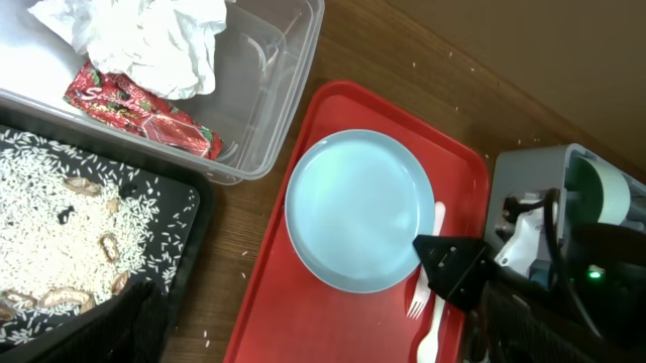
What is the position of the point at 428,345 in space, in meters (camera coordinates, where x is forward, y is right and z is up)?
(0.416, 0.134, -0.208)

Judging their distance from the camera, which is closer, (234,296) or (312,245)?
(234,296)

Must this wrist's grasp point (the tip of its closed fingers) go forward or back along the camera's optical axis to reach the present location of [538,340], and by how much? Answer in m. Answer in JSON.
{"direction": "back", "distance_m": 0.026}

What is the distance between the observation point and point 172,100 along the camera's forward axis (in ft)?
1.06

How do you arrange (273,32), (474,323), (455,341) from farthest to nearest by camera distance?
(474,323) → (455,341) → (273,32)

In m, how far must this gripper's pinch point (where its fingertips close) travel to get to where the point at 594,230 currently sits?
0.22

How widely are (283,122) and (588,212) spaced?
0.41m

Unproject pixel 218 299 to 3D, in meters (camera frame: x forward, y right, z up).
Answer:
(0.328, -0.106, -0.118)

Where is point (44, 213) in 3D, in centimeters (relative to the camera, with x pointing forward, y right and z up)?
(27.4, -23.6, -2.6)

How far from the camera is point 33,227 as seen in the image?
27.1cm

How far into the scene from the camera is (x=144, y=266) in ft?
0.99

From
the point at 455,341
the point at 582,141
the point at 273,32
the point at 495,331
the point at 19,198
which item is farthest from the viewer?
the point at 582,141

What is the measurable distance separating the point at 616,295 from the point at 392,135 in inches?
10.97

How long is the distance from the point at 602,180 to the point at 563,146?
2.46 inches

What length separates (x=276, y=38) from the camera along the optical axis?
0.37 m

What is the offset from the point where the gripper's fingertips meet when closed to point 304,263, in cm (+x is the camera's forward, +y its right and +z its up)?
(25.9, -2.0, -5.4)

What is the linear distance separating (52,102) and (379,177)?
34.0 cm

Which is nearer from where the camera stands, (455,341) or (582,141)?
(455,341)

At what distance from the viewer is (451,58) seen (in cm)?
49.3

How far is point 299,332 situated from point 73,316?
0.21 metres

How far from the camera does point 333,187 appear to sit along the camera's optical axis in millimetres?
387

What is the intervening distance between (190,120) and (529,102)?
548mm

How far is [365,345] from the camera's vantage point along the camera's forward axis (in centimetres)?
38.9

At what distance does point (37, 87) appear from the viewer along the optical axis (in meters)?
0.28

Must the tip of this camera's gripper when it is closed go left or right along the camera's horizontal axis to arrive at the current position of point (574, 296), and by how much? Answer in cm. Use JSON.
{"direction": "right", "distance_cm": 16.8}

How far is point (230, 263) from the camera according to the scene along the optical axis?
13.24 inches

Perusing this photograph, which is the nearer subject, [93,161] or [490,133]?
[93,161]
